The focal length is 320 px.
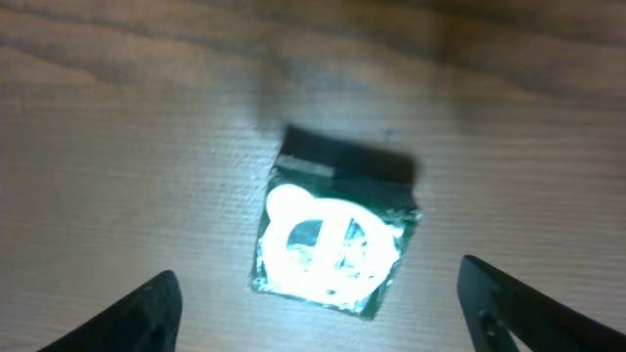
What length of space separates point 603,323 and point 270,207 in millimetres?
192

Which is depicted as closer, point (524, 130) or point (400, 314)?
point (524, 130)

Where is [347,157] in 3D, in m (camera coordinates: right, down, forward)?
(0.017, -0.008, 0.143)

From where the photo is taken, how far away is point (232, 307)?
0.623 ft

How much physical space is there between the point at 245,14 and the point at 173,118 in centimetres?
5.6

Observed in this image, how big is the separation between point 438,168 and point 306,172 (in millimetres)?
59

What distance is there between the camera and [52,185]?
163mm

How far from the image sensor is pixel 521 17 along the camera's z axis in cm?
11.4

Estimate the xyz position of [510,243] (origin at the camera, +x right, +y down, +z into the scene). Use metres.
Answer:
(0.098, 0.034, 0.155)

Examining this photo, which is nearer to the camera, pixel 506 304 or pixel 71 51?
pixel 506 304

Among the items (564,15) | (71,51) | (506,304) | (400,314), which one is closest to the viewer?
(506,304)

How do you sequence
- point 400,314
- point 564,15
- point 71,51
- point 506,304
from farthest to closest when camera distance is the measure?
point 400,314 > point 71,51 > point 564,15 > point 506,304

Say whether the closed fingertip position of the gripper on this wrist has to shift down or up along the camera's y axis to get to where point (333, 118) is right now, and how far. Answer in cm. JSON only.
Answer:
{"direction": "up", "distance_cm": 5.9}

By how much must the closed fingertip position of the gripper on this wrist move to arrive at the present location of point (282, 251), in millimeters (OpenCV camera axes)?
(-12, -3, 39)

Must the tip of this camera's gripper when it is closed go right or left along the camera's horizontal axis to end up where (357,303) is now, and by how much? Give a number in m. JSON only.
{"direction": "right", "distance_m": 0.021}

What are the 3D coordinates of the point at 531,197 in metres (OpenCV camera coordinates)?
(0.101, 0.010, 0.143)

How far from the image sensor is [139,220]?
0.168 m

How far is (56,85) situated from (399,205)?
0.159 m

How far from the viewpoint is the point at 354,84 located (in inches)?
5.09

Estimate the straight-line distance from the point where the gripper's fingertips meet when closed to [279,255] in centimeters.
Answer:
4.1

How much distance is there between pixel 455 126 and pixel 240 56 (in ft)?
0.308

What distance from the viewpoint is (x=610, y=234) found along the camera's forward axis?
14.7cm

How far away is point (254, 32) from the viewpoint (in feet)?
0.408

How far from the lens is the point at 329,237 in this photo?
129 mm

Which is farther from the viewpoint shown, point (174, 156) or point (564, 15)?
point (174, 156)

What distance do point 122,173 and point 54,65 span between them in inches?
2.14

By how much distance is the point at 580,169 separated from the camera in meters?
0.136
